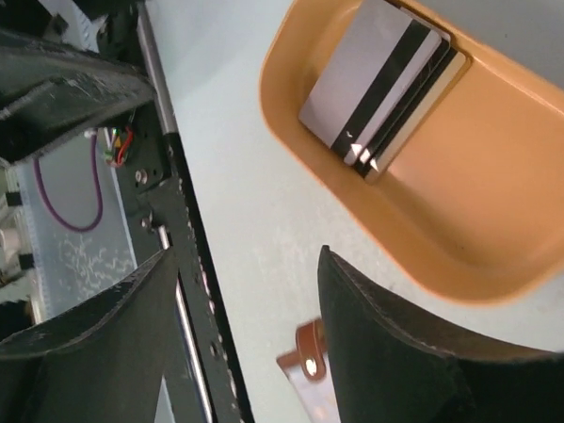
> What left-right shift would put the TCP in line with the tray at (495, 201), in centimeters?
Roughly 12.8 cm right for the tray at (495, 201).
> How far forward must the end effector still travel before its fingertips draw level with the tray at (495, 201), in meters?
Still 0.054 m.
